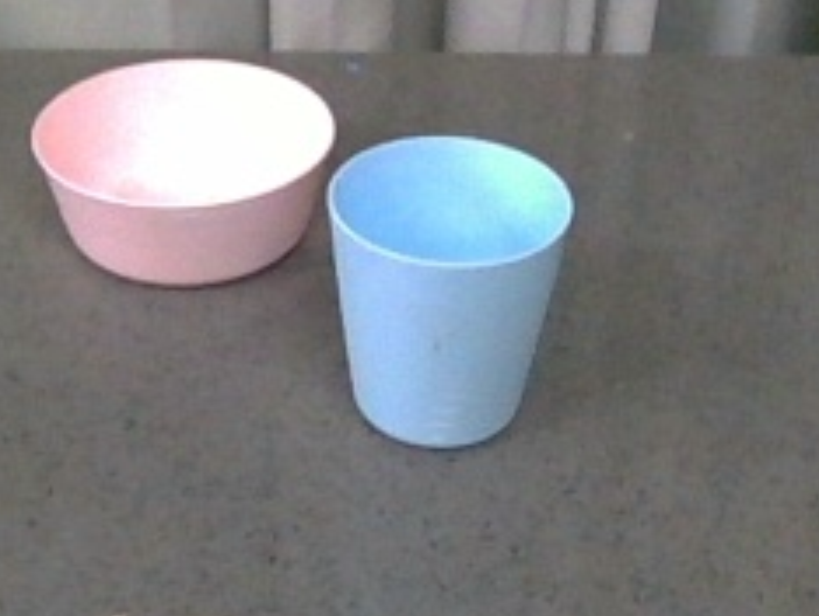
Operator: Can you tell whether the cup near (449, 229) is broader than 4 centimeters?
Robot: yes
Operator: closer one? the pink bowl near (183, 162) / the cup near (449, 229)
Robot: the cup
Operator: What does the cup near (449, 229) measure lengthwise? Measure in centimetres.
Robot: 10.5 centimeters
